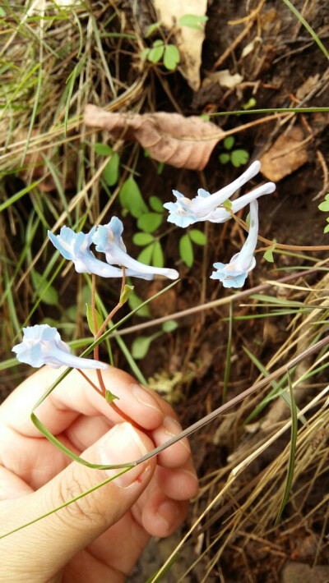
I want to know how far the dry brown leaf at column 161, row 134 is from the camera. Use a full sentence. Relative to the camera, the dry brown leaf at column 161, row 134 sits at a depth of 33.1 cm.
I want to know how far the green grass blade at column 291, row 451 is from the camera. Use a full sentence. Relative to the camera, the green grass blade at column 291, row 451 sits at a depth of 22.9 cm.
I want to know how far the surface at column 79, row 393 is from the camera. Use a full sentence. Relative to the camera, the surface at column 79, row 393 sits at a depth of 29.1 cm.
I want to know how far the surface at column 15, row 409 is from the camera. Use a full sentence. Relative to the camera, the surface at column 15, row 409 sits at a depth of 29.9 cm.
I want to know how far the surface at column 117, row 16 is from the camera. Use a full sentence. Relative to the camera, the surface at column 117, row 16 sits at a depth of 34.3 cm.
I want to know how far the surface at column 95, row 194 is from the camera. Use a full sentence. Relative to the camera, the surface at column 95, row 194 sits at a depth of 35.9 cm.
